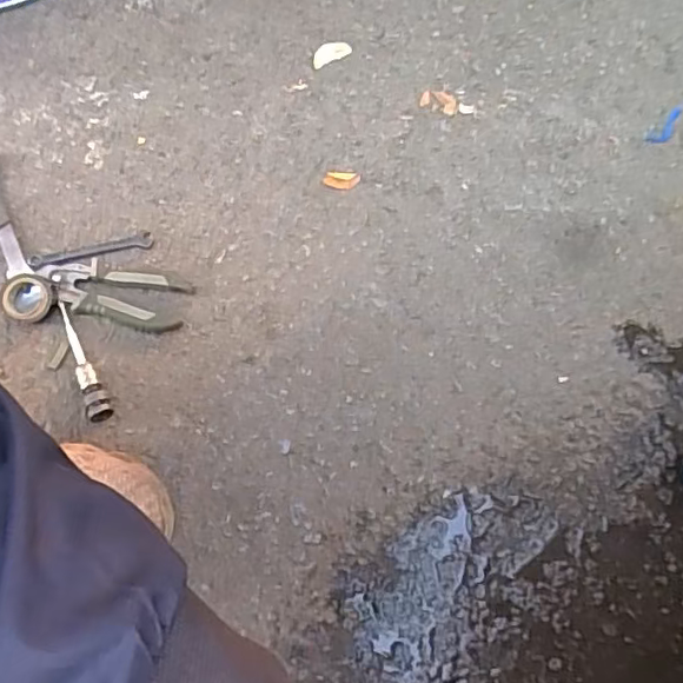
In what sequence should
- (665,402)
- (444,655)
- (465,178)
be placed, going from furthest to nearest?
(465,178) → (665,402) → (444,655)

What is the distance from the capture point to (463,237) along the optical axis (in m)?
0.655

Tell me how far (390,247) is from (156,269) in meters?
0.223

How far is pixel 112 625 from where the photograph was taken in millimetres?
200

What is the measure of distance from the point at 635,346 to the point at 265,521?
353mm

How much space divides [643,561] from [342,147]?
1.473 feet

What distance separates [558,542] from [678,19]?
0.578m

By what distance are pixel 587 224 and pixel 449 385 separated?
0.695 ft

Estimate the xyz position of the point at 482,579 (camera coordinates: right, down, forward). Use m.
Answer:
(0.106, 0.182, 0.550)

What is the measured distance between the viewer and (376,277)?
2.088ft

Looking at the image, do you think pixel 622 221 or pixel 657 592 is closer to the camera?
pixel 657 592

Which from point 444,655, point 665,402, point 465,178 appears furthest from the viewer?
point 465,178

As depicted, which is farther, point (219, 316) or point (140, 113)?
point (140, 113)

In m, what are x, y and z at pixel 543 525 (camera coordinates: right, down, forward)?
(0.157, 0.144, 0.565)

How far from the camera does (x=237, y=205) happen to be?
65.7cm

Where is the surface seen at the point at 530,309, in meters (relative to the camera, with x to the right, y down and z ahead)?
(0.169, -0.031, 0.631)

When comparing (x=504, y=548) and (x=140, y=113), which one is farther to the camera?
(x=140, y=113)

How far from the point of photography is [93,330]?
0.603m

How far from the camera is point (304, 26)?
0.742 m

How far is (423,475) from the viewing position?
0.575 meters

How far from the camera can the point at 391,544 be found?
0.555 m

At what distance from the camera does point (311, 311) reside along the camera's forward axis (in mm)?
622

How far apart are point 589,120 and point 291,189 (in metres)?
0.312
